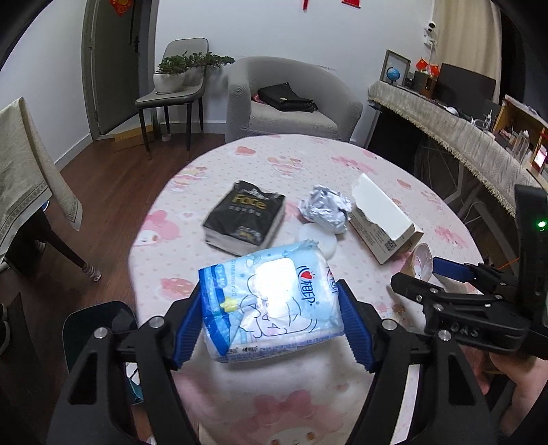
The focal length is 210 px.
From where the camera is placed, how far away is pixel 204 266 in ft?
0.541

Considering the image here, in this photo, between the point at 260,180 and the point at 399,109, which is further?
the point at 399,109

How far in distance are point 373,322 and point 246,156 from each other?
10.85 inches

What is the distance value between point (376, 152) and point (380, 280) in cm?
153.3

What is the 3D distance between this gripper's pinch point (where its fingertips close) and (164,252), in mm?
102

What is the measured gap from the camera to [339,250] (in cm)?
19.7

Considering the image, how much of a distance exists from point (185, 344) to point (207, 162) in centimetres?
25.2

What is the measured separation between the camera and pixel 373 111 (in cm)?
123.0

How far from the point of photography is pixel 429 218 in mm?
262

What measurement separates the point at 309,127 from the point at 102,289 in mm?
1189

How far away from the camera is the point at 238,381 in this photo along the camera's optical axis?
0.351 feet

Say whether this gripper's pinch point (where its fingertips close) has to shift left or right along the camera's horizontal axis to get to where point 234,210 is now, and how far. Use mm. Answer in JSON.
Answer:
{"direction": "left", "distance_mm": 33}

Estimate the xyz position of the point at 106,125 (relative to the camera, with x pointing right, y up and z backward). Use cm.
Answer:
(-180.5, 110.5, -154.5)

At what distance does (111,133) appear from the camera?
152.8 centimetres

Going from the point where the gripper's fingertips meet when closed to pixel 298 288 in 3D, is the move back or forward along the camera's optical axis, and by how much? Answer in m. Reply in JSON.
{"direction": "back", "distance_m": 0.027}

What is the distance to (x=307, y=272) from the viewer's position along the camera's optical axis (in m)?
0.109

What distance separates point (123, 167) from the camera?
3.708 feet

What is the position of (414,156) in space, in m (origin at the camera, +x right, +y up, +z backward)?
(1.169, 0.578, -1.372)

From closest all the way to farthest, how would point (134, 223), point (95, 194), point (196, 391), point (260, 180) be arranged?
point (196, 391), point (260, 180), point (134, 223), point (95, 194)

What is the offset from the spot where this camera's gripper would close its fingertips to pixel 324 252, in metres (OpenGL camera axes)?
(0.046, 0.012, -0.051)

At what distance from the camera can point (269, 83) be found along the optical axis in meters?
1.175

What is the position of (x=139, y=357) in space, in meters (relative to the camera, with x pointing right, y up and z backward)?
(-0.044, -0.044, -0.050)

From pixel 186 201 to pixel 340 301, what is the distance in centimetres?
18.4

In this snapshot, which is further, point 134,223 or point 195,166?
point 134,223

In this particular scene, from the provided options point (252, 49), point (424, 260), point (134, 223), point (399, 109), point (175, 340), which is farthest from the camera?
point (252, 49)

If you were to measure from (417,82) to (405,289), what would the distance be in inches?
70.95

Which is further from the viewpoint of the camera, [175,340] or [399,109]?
[399,109]
